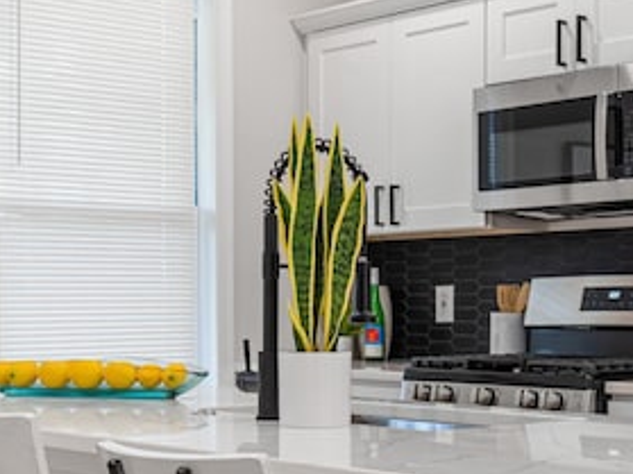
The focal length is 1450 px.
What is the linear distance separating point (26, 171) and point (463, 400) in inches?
65.7

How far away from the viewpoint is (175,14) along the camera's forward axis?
17.3ft

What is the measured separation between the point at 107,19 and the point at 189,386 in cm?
225

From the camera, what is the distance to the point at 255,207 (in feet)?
17.8

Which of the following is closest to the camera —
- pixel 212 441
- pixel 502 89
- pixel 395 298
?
pixel 212 441

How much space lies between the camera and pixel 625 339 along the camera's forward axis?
4.69m

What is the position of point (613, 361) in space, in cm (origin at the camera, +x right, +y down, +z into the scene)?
(88, 37, 424)

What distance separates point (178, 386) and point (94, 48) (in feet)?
7.26

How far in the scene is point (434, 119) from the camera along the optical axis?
198 inches

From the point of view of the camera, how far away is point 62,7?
4.99 metres

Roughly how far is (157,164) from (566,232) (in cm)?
147

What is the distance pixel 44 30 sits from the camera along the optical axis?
4.95m

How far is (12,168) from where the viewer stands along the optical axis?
4.86 metres

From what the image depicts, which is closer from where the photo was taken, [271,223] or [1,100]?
[271,223]

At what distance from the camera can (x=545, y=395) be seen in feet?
13.4

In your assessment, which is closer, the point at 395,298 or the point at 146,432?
the point at 146,432

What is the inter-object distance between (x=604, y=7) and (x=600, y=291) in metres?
0.95

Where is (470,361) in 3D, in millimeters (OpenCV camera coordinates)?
(478, 387, 4454)

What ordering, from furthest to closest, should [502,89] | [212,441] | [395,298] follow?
[395,298] → [502,89] → [212,441]

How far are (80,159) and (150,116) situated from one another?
1.08ft

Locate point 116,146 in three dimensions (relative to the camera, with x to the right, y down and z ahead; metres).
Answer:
(-0.69, -0.31, 5.12)

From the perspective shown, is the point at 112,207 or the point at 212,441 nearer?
the point at 212,441

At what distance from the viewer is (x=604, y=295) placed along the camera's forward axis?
15.7 feet
